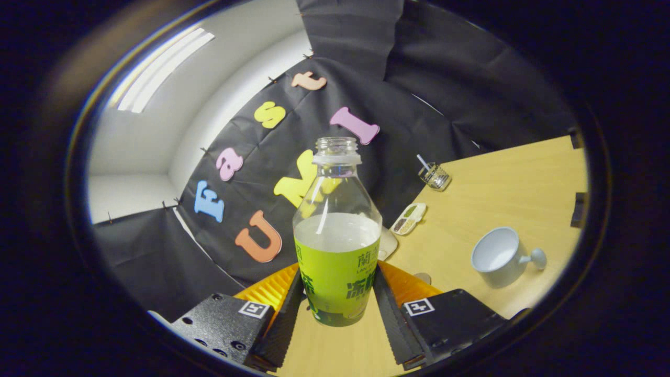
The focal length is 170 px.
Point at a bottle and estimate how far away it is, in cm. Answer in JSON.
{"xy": [338, 218], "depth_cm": 9.3}
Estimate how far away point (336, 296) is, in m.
0.09
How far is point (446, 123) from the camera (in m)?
0.79
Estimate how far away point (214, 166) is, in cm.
89.4
